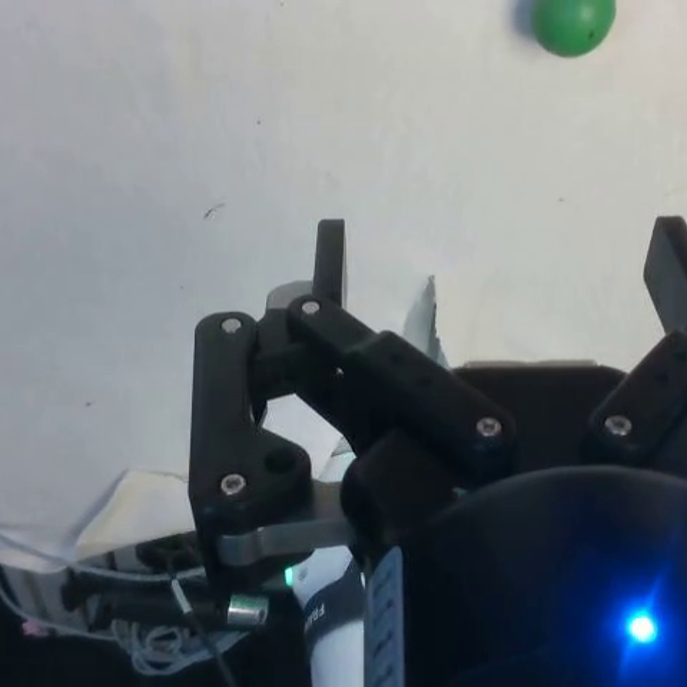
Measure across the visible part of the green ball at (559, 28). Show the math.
True size ~ 3.8 cm
Edges: (533, 28), (608, 28)
Size in pixels = 608 - 533 = 75 px
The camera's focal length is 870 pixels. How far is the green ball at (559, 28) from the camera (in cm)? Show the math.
Depth = focal length * true size / size in pixels = 870 * 3.8 / 75 = 44.1 cm
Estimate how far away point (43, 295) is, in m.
0.592
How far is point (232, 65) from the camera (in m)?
0.482
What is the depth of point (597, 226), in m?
0.584
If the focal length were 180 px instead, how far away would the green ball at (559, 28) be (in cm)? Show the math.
Depth = focal length * true size / size in pixels = 180 * 3.8 / 75 = 9.1 cm
